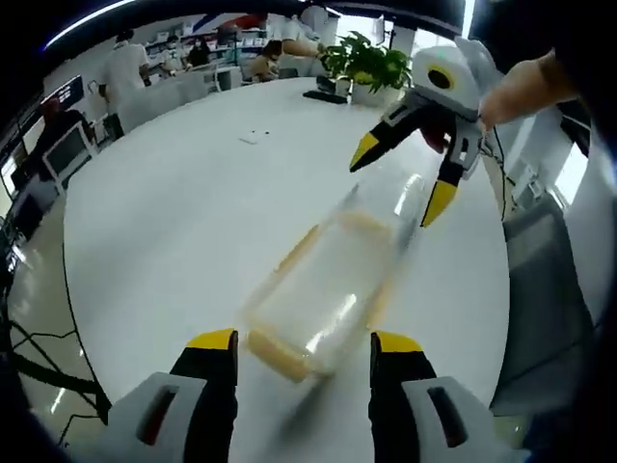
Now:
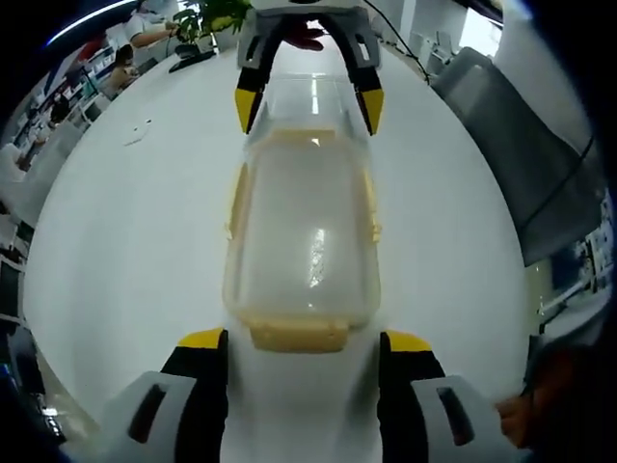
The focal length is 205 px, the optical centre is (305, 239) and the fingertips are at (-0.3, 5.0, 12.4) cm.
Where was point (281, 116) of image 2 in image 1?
[368, 200]
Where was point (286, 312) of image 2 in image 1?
[282, 336]
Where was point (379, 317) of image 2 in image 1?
[342, 376]
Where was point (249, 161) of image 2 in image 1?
[320, 225]
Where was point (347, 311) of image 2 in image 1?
[321, 358]
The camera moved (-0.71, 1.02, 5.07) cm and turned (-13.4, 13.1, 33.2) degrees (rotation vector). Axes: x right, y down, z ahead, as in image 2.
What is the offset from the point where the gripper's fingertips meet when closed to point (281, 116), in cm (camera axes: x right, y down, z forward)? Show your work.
Match in image 1: (368, 200)
Lens distortion: too large to triangulate
Depth by eye ≈ 22.3 cm
Right of the camera ≈ -2.9 cm
Down from the camera ≈ -15.6 cm
From the fingertips = (right, down, depth) - fingertips = (-2.9, -15.6, 22.3) - (-0.3, 5.0, 12.4) = (-2.6, -20.6, 9.9) cm
Between the fingers? no
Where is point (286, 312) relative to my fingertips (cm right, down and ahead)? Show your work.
Match in image 1: (282, 336)
Lens distortion: too large to triangulate
Depth by eye ≈ 13.8 cm
Right of the camera ≈ -1.3 cm
Down from the camera ≈ 5.1 cm
From the fingertips = (right, down, depth) - fingertips = (-1.3, 5.1, 13.8) - (-0.3, 5.0, 12.4) = (-1.0, 0.1, 1.4) cm
Between the fingers? maybe
